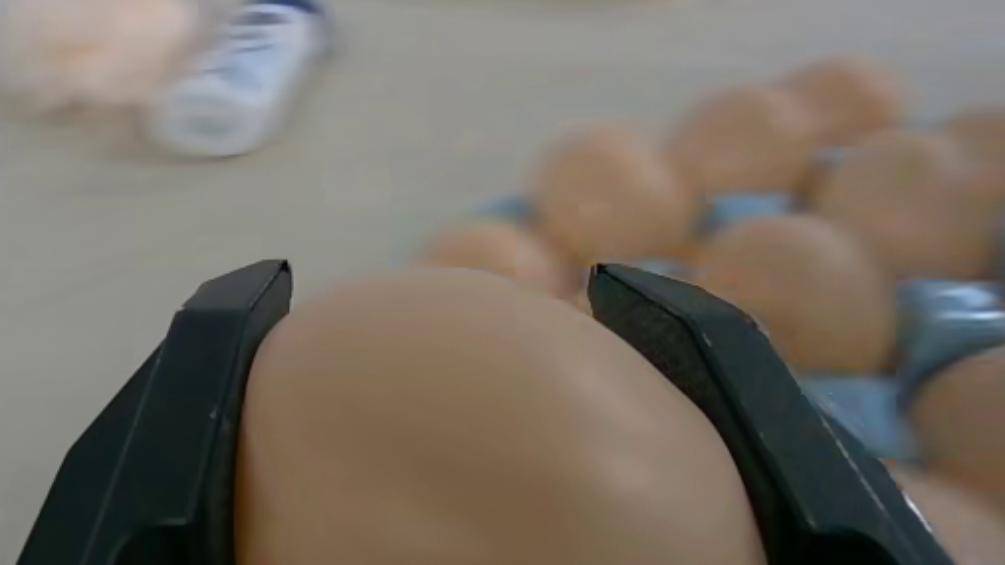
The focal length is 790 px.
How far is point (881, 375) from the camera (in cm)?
15.2
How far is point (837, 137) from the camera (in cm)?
21.8
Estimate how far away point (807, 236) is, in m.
0.161
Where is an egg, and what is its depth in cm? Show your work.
Location: (492, 514)
Edge pixels: (236, 489), (744, 489)
Apparent span = 744 - 236 = 508 px
True span ≈ 4.1 cm
Distance = focal length * true span / apparent span = 790 * 4.1 / 508 = 6.4 cm
